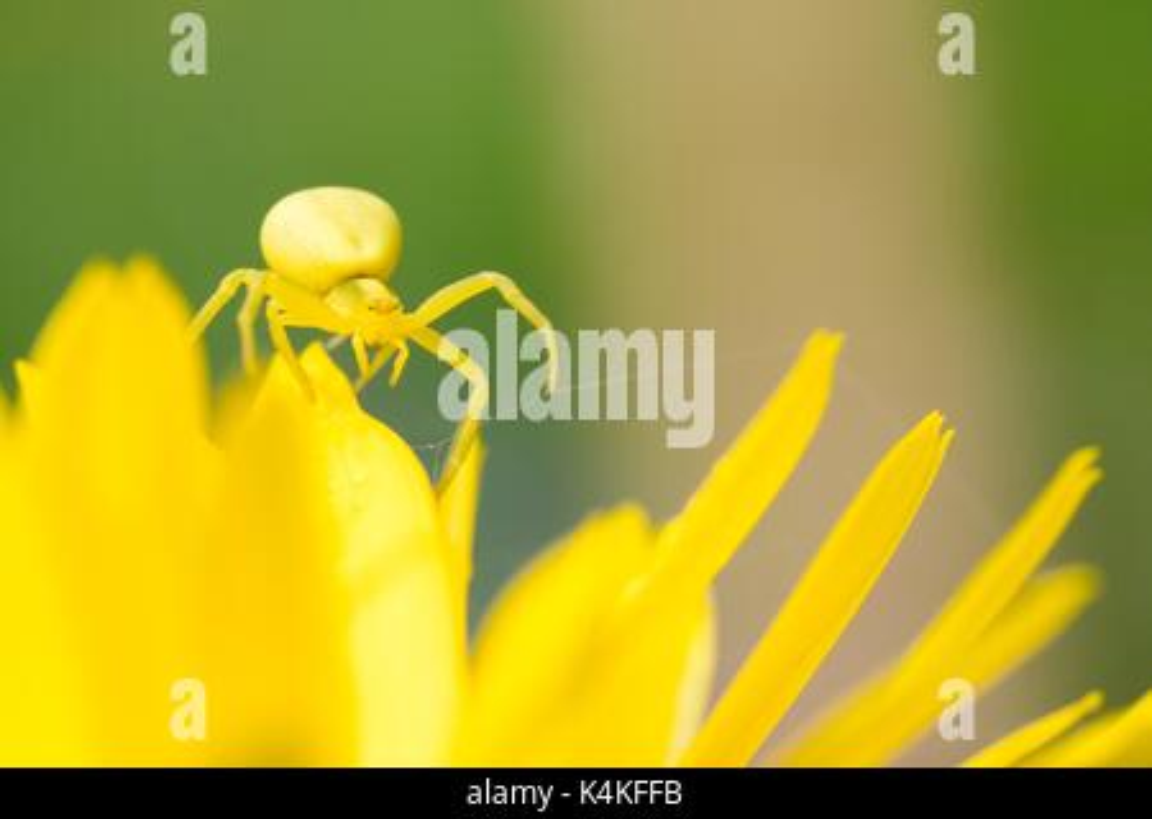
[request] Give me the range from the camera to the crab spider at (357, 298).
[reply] About 0.113 m.
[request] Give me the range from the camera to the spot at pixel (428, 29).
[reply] About 0.158 m.
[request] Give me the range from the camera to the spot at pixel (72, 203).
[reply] About 0.144 m.
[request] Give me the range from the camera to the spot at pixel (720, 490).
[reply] About 0.091 m.
